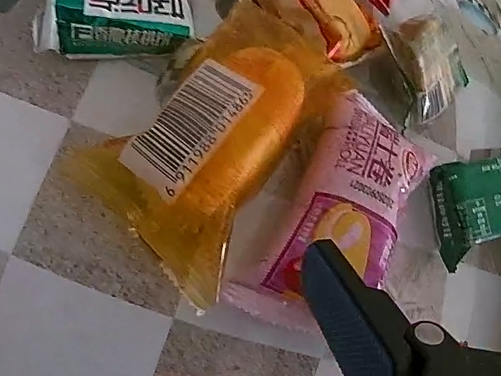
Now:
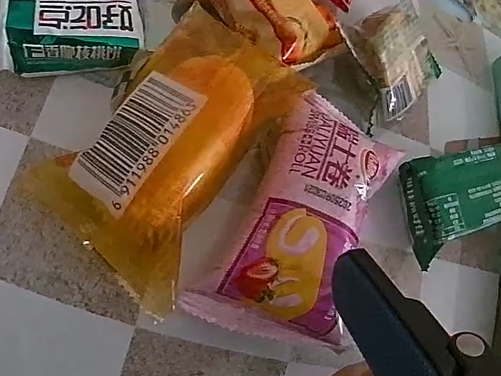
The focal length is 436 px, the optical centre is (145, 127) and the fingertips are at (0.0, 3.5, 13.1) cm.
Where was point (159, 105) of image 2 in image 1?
[216, 92]
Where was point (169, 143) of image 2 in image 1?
[226, 131]
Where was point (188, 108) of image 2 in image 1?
[246, 97]
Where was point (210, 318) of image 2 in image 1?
[254, 311]
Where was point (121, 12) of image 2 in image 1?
out of view
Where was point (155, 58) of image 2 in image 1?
[208, 47]
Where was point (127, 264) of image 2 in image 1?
[172, 253]
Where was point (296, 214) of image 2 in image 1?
[342, 209]
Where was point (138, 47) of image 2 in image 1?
[189, 35]
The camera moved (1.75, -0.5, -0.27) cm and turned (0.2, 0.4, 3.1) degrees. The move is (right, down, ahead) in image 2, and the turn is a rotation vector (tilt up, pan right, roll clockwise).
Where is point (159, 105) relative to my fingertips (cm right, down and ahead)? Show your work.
Match in image 1: (216, 92)
Lens distortion: small
With the camera's turn undone = (216, 92) rotated by (-0.2, -0.4, -3.1) degrees = (211, 90)
Disparity in x = 211 − 159 = 52 px
Pixels from centre = 211 − 145 = 66 px
Depth = (focal length × move right − pixels from centre × move ahead) / disparity = (436 × 1.75 − 66 × (-0.27)) / 52 = (763 − (-17.82)) / 52 = 780.82 / 52 = 15.0 cm
Right of the camera = (x − centre x) × depth / focal length = (159 − 145) × 15.0 / 436 = 0.5 cm
Down from the camera = (y − centre y) × depth / focal length = (105 − 127) × 15.0 / 436 = -0.8 cm
Offset = (right, down, depth) − fingertips = (0.5, -0.8, 15.0) − (0.0, 3.5, 13.1) = (0.5, -4.3, 1.9) cm
Is that point where the fingertips would close? no
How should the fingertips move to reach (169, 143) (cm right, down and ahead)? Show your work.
Match in image 1: (226, 131)
Lens distortion: small
With the camera's turn undone = (226, 131) rotated by (-0.2, -0.4, -3.1) degrees = (223, 128)
Disparity in x = 223 − 169 = 54 px
Pixels from centre = 223 − 145 = 78 px
Depth = (focal length × move right − pixels from centre × move ahead) / disparity = (436 × 1.75 − 78 × (-0.27)) / 54 = (763 − (-21.06)) / 54 = 784.06 / 54 = 14.5 cm
Right of the camera = (x − centre x) × depth / focal length = (169 − 145) × 14.5 / 436 = 0.8 cm
Down from the camera = (y − centre y) × depth / focal length = (143 − 127) × 14.5 / 436 = 0.5 cm
Offset = (right, down, depth) − fingertips = (0.8, 0.5, 14.5) − (0.0, 3.5, 13.1) = (0.8, -3.0, 1.4) cm
Is that point where the fingertips would close? no
